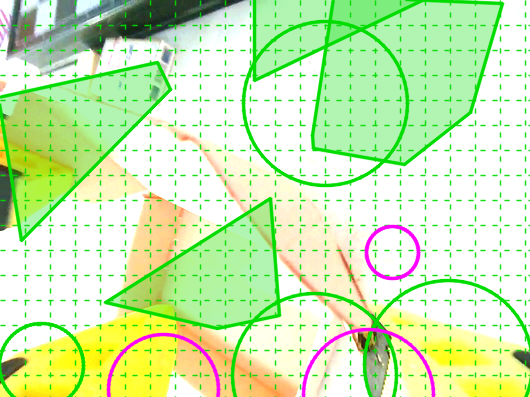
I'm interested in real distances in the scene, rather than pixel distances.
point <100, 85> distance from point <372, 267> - 32 cm
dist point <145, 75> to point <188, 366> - 26 cm
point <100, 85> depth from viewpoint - 34 cm
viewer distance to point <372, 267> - 20 cm
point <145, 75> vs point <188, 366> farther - point <145, 75>
